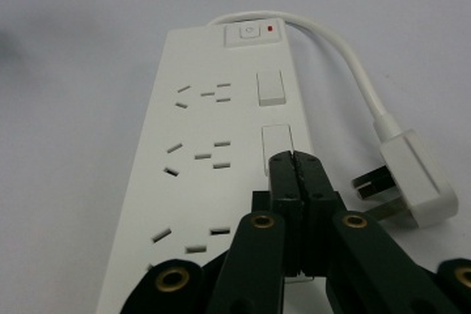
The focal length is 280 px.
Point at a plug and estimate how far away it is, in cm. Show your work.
Pixel: (411, 172)
Edges: (381, 144), (422, 226)
Size in pixels = √((422 - 381)² + (226 - 144)²) = 92 px
Physical size ≈ 3.6 cm
Depth = focal length × physical size / size in pixels = 280 × 3.6 / 92 = 11.0 cm
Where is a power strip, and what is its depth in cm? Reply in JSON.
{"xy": [224, 119], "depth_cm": 14.4}
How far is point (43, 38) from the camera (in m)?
0.258
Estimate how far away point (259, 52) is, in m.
0.177
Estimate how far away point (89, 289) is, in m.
0.123
